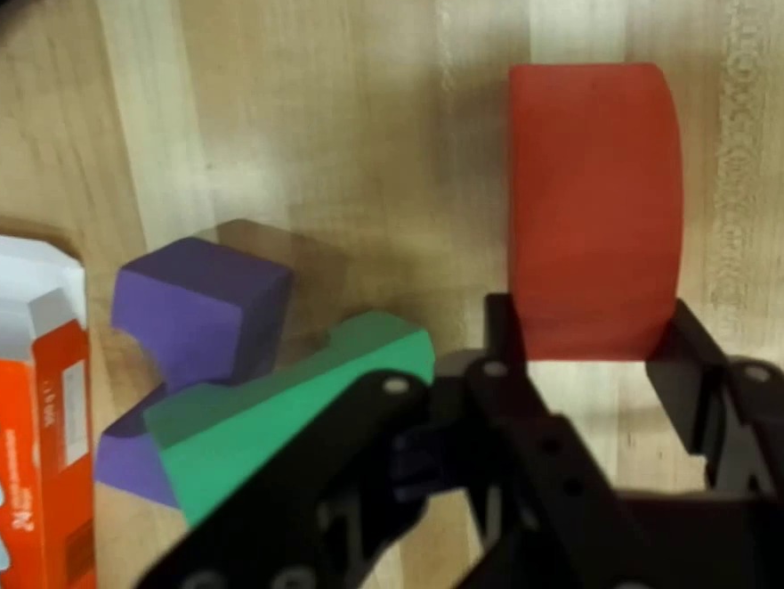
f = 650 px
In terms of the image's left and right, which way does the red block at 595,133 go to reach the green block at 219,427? left
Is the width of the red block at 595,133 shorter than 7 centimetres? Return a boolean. True
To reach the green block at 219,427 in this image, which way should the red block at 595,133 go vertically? down
